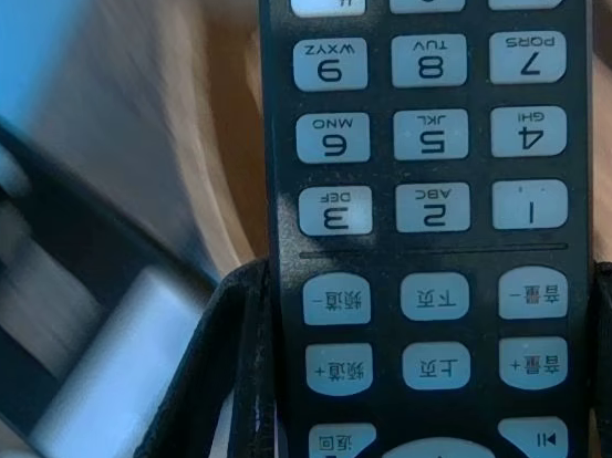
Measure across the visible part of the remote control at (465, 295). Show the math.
Real span ≈ 4.4 cm
Edge pixels: (278, 297), (587, 295)
Span in pixels = sqrt((587 - 278)^2 + (297 - 295)^2) = 309 px
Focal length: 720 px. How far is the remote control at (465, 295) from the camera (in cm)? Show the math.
Distance from the camera = focal length * real span / span in pixels = 720 * 4.4 / 309 = 10.3 cm
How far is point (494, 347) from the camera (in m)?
0.101
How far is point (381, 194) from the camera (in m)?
0.100
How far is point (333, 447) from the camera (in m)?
0.102
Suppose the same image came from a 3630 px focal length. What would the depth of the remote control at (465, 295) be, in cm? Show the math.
Distance from the camera = focal length * real span / span in pixels = 3630 * 4.4 / 309 = 51.7 cm
